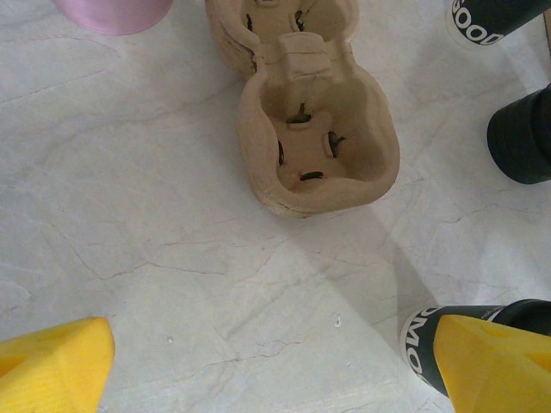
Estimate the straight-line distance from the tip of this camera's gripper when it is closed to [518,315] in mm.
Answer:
183

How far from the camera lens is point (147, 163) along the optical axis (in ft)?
0.904

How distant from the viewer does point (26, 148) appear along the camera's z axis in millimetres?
258

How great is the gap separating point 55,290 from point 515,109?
440 millimetres

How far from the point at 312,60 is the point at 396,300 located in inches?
8.42

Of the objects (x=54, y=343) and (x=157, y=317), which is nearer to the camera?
(x=54, y=343)

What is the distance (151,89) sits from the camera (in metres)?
0.288

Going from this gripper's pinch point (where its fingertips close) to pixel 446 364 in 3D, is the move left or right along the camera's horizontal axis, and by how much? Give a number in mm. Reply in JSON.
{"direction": "right", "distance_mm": 46}

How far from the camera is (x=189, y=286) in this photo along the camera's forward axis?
266 millimetres

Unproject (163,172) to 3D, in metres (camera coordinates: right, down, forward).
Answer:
(-0.088, -0.029, 0.277)

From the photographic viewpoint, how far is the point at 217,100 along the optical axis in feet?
0.979

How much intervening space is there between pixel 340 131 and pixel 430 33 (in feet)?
0.673

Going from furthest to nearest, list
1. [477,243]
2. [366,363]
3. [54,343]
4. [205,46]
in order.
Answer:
[477,243], [205,46], [366,363], [54,343]

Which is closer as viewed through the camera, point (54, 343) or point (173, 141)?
point (54, 343)

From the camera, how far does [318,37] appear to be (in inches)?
9.49

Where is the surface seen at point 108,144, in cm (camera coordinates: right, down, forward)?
(-13.1, -5.1, 27.2)

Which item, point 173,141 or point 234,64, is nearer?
point 234,64

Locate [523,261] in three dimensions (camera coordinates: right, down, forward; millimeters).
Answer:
(256, 55, 338)

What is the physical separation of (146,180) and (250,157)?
10.4 cm

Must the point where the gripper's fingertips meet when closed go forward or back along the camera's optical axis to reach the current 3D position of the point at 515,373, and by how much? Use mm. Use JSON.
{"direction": "back", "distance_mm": 28}

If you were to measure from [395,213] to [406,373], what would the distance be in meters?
0.141

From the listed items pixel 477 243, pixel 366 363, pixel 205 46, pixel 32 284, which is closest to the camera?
pixel 32 284

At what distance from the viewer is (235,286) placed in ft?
0.896

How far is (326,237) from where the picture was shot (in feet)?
0.975

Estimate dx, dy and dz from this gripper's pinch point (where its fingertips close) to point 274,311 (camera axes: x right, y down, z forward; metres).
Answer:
(0.002, 0.049, 0.183)

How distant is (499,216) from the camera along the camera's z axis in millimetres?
341

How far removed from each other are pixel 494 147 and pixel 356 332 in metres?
0.240
